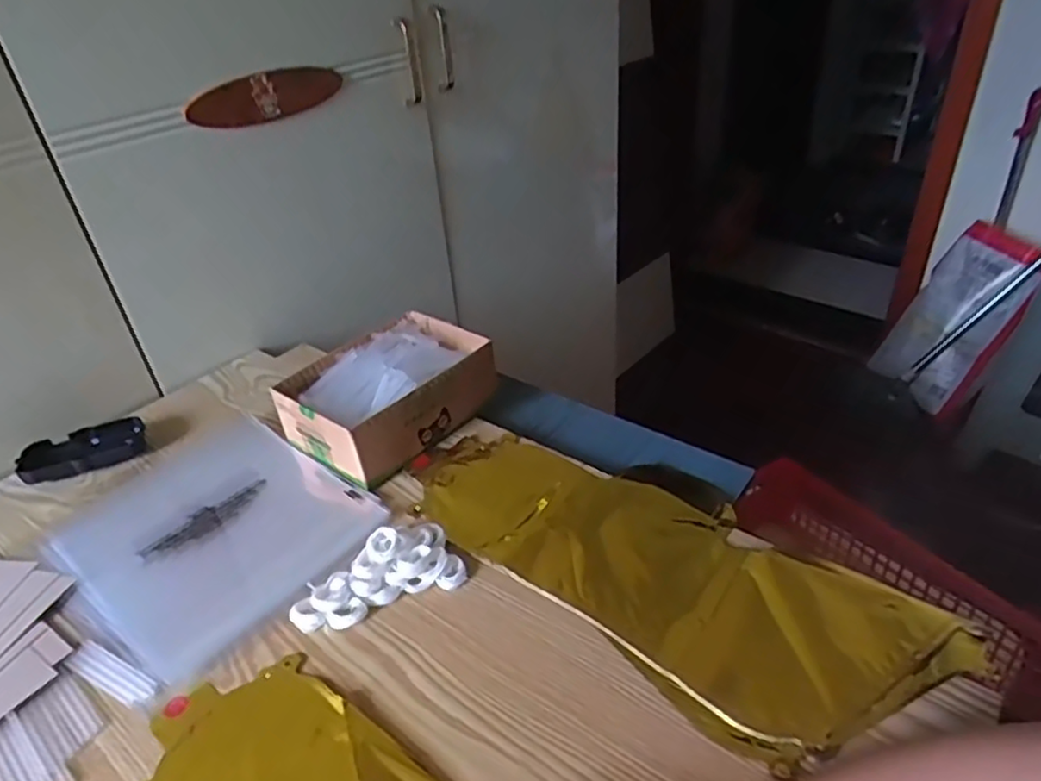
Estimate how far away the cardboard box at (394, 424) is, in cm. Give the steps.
Opposite edges: (299, 450), (488, 338)
Real size parallel to the image plane ~ 21.6 cm
Apparent size = sqrt((488 - 299)**2 + (450 - 338)**2) = 220 px
Focal length ~ 680 px
Depth = focal length * real size / apparent size = 680 * 21.6 / 220 = 66.8 cm
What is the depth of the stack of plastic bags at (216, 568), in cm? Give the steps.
Opposite edges: (103, 624), (314, 460)
Real size parallel to the image plane ~ 22.9 cm
Apparent size = sqrt((314 - 103)**2 + (624 - 460)**2) = 267 px
Depth = focal length * real size / apparent size = 680 * 22.9 / 267 = 58.3 cm
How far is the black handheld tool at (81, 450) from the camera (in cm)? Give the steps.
Opposite edges: (14, 470), (144, 434)
Real size parallel to the image plane ~ 13.2 cm
Apparent size = sqrt((144 - 14)**2 + (470 - 434)**2) = 135 px
Depth = focal length * real size / apparent size = 680 * 13.2 / 135 = 66.5 cm
